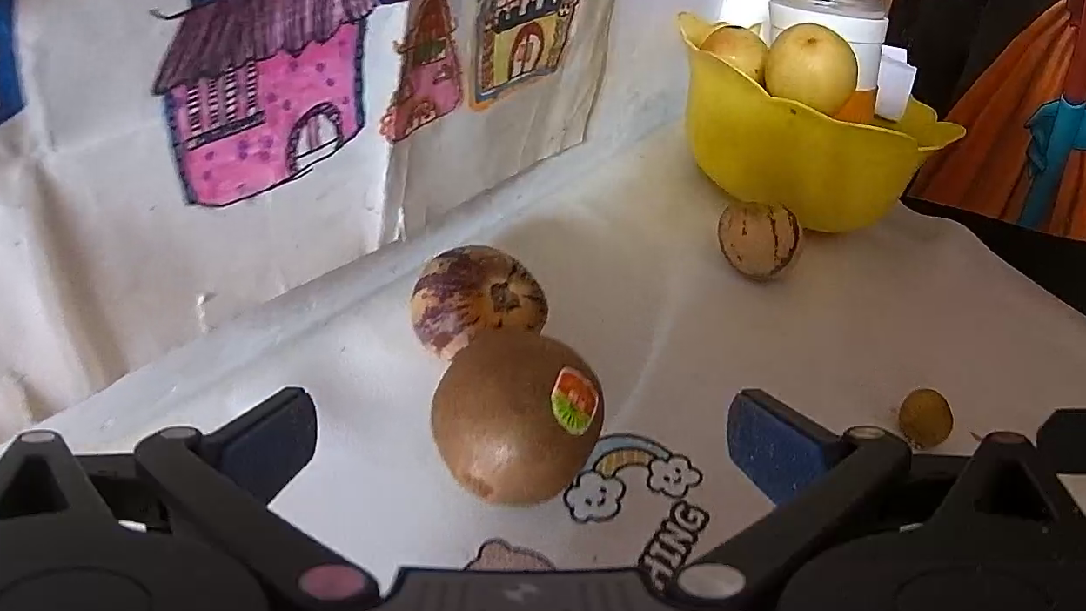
- If a detector's box slid from the dark framed painting onto the purple-streaked round fruit located at x=474, y=288 by mistake, did it slide right or left?
A) left
B) right
- A
- Which of the purple-streaked round fruit located at x=474, y=288 or the brown kiwi sits with a smaller gap to the image's upper border?
A) the brown kiwi
B) the purple-streaked round fruit
- B
- If the dark framed painting were moved to exactly where the purple-streaked round fruit located at x=474, y=288 is, would it look smaller in the photo?
A) yes
B) no
- B
- In the camera image, which one lacks the other on its right side: the dark framed painting or the purple-streaked round fruit located at x=474, y=288?
A) the purple-streaked round fruit
B) the dark framed painting
- B
